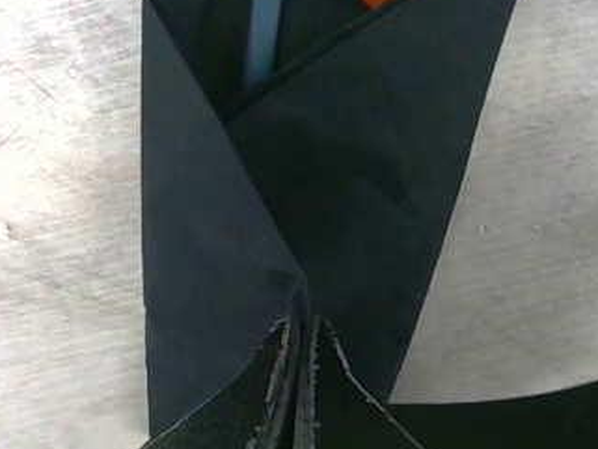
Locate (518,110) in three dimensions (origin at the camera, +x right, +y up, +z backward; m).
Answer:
(0.062, 0.032, -0.205)

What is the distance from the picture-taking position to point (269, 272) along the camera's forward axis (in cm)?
19.0

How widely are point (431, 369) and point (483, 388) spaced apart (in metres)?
0.021

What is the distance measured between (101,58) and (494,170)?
0.112 metres

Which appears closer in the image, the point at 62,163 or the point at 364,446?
the point at 364,446

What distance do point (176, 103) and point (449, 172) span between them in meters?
0.078

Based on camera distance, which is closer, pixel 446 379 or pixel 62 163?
pixel 62 163

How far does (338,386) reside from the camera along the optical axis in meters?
0.104

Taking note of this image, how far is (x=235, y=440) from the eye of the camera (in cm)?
8.5

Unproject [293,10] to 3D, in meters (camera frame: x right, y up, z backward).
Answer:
(-0.001, 0.053, -0.183)

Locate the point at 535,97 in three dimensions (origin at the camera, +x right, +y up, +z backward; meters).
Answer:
(0.067, 0.036, -0.204)

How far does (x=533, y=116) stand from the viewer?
0.675ft

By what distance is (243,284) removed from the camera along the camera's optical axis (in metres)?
0.190

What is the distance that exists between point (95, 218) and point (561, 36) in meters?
0.138

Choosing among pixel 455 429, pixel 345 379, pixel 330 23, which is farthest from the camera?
pixel 330 23

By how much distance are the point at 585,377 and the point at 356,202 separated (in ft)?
0.361

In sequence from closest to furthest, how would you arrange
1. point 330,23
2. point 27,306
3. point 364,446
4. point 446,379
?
1. point 364,446
2. point 330,23
3. point 27,306
4. point 446,379

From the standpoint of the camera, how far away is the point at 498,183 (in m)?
0.213

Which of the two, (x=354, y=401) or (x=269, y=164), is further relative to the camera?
(x=269, y=164)

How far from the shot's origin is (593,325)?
0.776ft

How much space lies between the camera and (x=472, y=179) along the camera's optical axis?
21.2cm

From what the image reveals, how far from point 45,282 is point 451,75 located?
127 millimetres

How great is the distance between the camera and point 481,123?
20.6 centimetres
